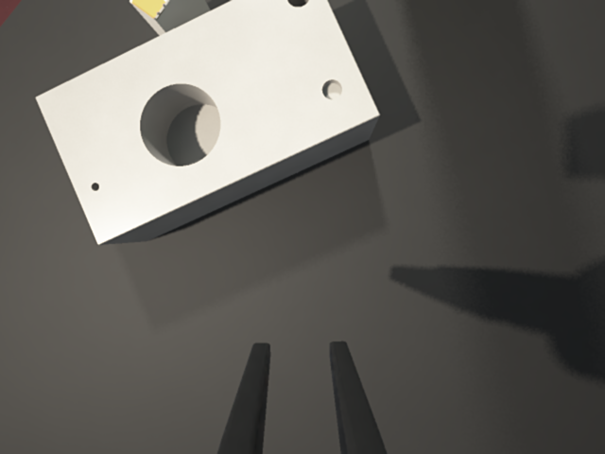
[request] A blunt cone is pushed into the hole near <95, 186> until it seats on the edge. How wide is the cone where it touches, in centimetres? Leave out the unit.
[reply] 0.5
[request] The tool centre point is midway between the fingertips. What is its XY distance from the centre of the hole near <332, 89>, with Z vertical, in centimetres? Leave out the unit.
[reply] 12.9
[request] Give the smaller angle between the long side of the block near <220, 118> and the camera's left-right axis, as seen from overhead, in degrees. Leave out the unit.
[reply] 24
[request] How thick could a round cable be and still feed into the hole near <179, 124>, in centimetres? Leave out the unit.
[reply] 4.8
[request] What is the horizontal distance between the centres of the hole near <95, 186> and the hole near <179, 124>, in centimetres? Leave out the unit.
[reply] 6.2
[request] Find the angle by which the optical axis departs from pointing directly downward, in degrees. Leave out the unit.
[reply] 4
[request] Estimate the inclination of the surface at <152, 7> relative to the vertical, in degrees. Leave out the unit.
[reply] 90
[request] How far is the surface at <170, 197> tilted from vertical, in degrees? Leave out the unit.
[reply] 90
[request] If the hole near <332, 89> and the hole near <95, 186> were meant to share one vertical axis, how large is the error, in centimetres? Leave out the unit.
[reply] 14.9
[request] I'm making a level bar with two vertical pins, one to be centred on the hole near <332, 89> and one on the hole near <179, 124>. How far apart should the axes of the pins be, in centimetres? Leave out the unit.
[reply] 9.0
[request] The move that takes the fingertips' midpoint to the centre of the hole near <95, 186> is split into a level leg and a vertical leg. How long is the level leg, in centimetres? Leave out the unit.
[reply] 14.6
